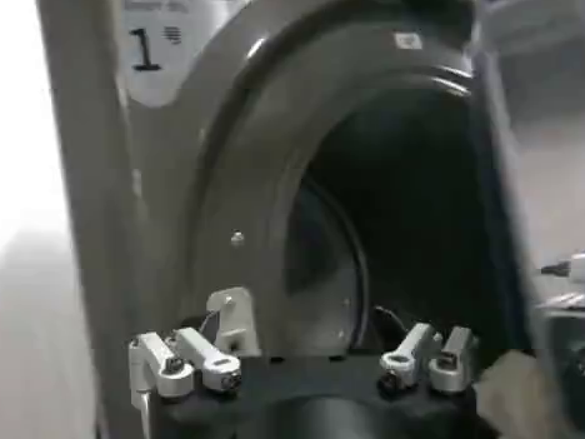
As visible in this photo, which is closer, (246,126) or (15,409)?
(246,126)

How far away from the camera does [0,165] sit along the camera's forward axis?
101.4 centimetres

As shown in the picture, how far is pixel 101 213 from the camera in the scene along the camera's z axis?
28.8cm

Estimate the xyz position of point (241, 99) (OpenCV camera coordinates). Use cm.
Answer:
(-3.9, -9.3, 31.9)

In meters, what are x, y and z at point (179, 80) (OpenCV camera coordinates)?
(-0.084, -0.102, 0.302)

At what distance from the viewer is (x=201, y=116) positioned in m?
0.303

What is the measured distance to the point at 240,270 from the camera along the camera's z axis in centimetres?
31.4

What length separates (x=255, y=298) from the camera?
0.316 metres

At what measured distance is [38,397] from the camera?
0.954 metres

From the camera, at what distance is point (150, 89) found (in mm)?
294

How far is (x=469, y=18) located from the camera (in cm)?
39.7

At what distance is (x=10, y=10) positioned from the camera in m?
1.101

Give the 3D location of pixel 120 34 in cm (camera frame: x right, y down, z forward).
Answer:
(-12.4, -13.3, 29.3)

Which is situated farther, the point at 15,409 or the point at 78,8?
the point at 15,409

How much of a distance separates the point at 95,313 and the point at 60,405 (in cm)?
89.1

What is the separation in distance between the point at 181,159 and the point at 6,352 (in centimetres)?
94.9

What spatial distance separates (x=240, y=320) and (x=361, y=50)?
9.93 inches

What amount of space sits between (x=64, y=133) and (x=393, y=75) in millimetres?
279

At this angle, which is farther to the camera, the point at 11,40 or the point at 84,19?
the point at 11,40

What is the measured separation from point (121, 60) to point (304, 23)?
5.86 inches

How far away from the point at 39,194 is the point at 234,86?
0.950m
